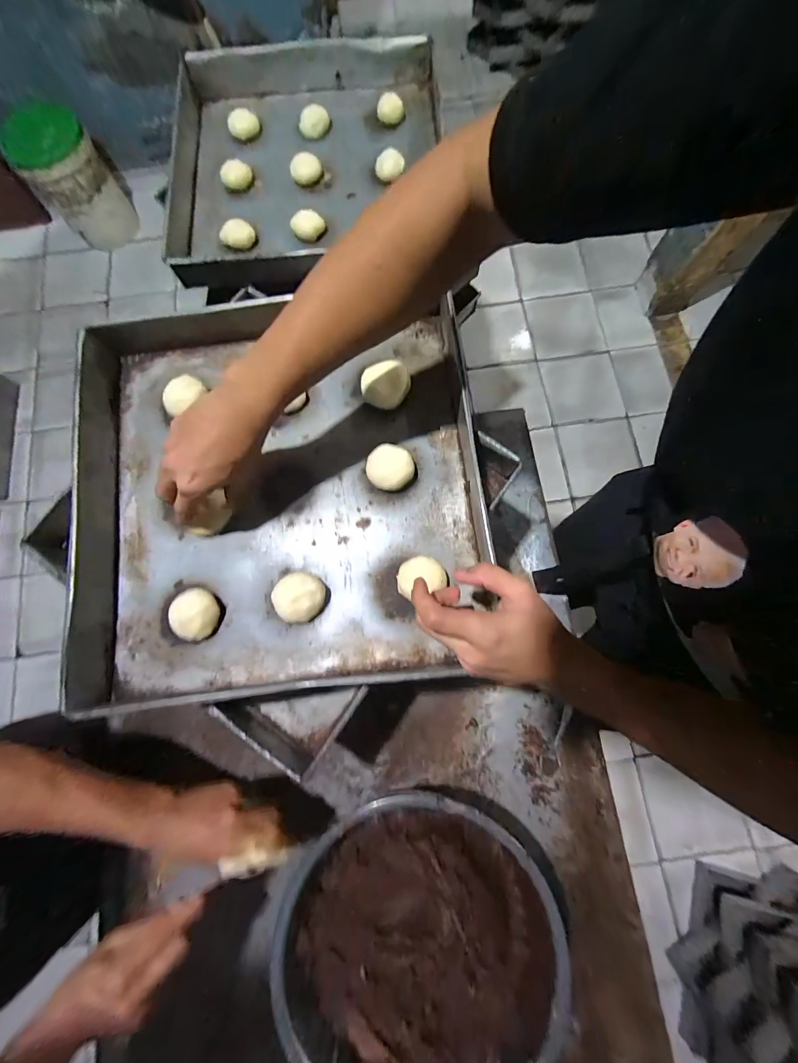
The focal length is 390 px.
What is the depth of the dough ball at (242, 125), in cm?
72.0
